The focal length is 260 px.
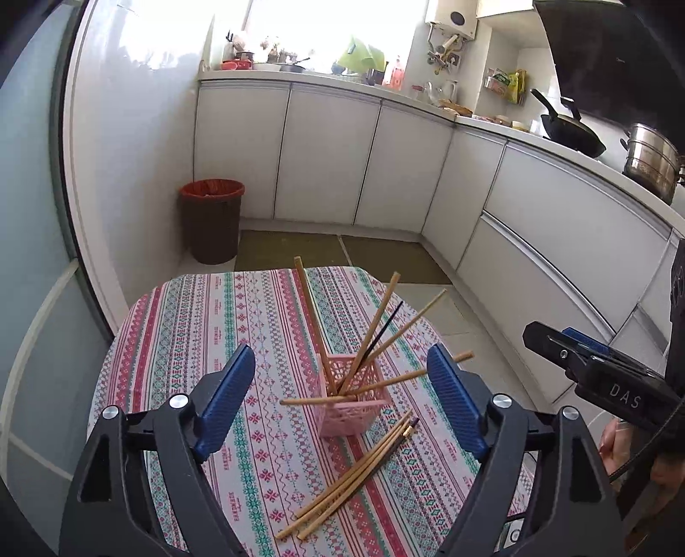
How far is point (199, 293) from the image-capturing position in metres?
0.489

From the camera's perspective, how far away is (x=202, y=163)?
980 mm

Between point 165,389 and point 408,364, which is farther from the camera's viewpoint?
point 408,364

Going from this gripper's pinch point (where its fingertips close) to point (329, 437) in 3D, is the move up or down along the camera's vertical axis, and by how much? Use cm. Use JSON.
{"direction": "down", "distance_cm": 18.2}

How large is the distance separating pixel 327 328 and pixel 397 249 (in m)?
0.994

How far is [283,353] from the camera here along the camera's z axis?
42.6 cm

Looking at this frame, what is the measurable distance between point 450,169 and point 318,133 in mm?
667

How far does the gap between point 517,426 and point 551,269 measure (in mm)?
857

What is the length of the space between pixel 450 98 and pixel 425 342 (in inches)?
64.49

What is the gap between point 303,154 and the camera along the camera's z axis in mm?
1071

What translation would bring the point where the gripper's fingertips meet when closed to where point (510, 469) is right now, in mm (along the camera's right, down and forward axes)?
(47, 17, -83)

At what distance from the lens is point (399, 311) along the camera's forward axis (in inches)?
22.80

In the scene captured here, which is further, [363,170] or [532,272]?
[363,170]

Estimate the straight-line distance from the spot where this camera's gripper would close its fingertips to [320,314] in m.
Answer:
0.389

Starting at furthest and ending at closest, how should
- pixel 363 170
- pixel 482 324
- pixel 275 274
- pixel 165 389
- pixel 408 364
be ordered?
pixel 363 170, pixel 482 324, pixel 275 274, pixel 408 364, pixel 165 389

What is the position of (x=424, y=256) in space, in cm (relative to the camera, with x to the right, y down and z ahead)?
(45.3, -13.4, 140.4)

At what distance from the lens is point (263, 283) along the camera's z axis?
0.547 meters

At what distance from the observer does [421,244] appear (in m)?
1.486

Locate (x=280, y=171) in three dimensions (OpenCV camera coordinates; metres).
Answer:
(-0.282, -0.490, 1.099)

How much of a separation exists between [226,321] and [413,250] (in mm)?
1170

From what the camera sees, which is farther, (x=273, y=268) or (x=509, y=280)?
(x=273, y=268)

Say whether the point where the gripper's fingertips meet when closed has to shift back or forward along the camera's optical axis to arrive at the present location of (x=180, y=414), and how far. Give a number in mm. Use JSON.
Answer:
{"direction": "back", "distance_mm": 64}

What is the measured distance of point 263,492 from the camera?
9.18 inches

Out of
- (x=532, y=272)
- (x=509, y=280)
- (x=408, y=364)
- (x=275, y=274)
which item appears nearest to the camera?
(x=408, y=364)

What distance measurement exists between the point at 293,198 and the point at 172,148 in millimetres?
618

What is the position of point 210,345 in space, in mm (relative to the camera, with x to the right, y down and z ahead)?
(-225, 111, 400)

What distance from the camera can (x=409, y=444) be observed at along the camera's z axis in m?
0.325
